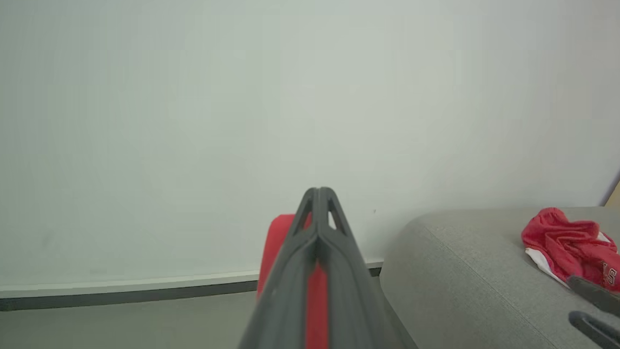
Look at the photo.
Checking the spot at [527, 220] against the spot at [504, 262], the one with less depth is the spot at [504, 262].
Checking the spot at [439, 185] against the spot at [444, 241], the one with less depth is the spot at [444, 241].
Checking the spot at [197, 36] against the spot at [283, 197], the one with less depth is the spot at [197, 36].
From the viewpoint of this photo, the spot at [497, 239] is 0.54 m away.
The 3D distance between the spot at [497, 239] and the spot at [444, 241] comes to 0.11 m.
